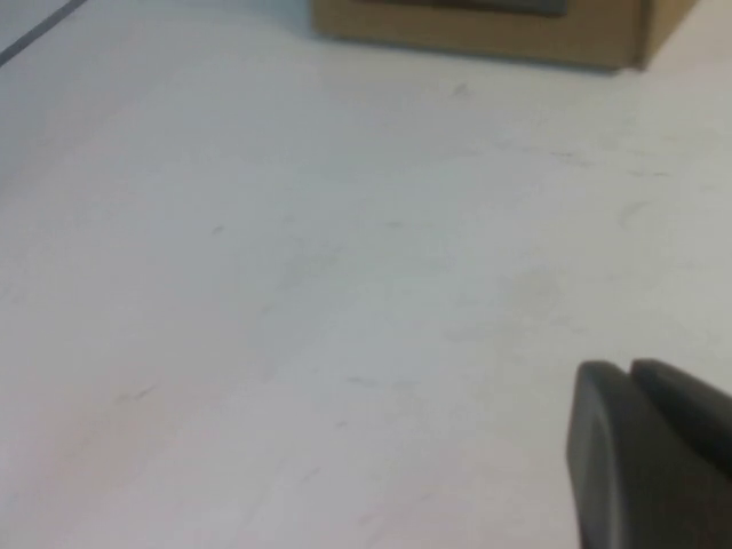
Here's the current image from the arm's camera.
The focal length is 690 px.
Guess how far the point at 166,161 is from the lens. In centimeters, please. Looks like 41.0 centimeters.
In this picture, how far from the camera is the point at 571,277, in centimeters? Somewhere near 28.1 centimeters.
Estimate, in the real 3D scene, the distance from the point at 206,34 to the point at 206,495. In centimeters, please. approx 40.1 centimeters
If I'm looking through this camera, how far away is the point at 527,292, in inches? The depth is 11.0 inches.
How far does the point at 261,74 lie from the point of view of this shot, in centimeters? 47.0 centimeters, roughly.
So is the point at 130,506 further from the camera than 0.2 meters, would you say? Yep.
